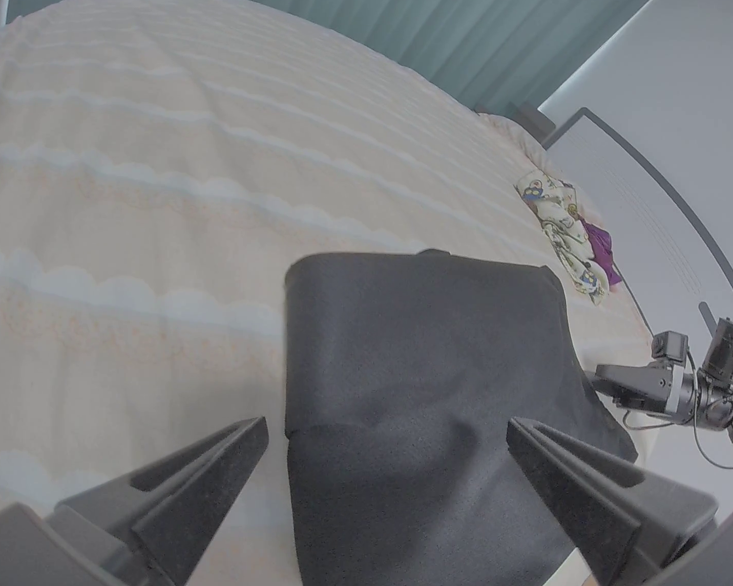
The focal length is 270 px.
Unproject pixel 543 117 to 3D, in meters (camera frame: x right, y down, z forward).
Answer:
(1.081, -1.104, 1.253)

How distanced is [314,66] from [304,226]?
38.6 centimetres

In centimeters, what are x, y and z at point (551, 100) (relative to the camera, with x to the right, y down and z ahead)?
(115.2, -124.0, 121.6)

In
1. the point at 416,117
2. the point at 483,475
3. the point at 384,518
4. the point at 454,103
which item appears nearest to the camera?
the point at 384,518

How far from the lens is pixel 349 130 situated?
261 mm

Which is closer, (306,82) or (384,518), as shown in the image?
(384,518)

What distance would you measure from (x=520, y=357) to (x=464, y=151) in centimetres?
46.6

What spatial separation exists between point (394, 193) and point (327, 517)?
23.4cm

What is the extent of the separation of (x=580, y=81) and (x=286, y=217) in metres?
2.004

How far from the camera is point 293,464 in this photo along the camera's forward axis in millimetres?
81

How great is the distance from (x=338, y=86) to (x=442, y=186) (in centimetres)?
22.9

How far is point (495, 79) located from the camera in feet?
3.975

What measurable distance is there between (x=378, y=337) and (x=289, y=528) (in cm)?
8.3

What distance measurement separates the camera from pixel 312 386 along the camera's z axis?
9.2cm

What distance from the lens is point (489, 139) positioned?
76.9 cm

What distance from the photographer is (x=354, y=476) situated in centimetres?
8.2

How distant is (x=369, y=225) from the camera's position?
189 millimetres

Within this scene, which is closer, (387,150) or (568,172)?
(387,150)

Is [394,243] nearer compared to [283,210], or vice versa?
[283,210]

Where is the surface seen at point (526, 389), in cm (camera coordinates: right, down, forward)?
(9.4, 5.8, 13.6)

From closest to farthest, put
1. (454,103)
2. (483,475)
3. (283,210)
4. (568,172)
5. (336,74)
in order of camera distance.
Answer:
(483,475) < (283,210) < (336,74) < (454,103) < (568,172)

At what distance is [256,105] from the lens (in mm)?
207

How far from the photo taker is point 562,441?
0.059m
